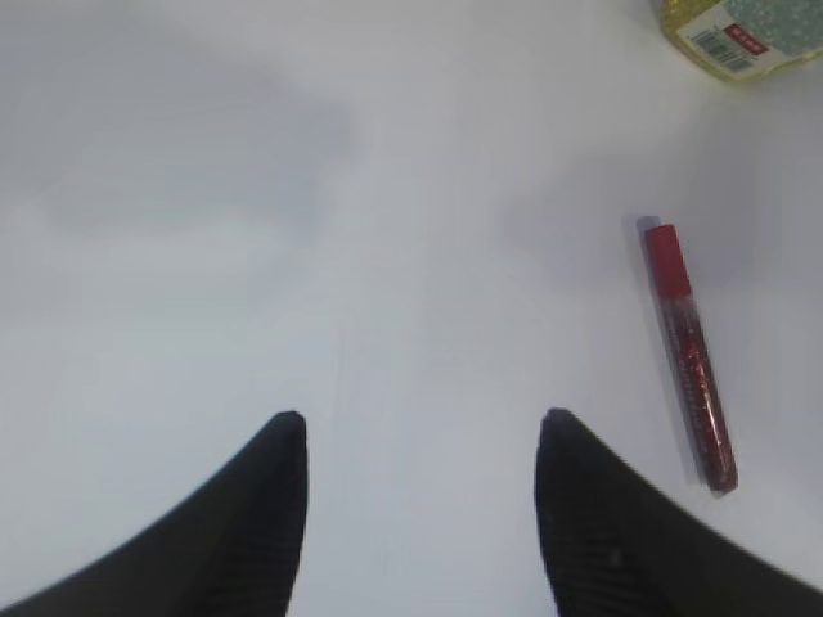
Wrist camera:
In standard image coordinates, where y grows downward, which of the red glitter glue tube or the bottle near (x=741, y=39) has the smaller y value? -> the bottle
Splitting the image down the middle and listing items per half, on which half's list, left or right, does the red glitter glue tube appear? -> right
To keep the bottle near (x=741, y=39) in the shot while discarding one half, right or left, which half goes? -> left
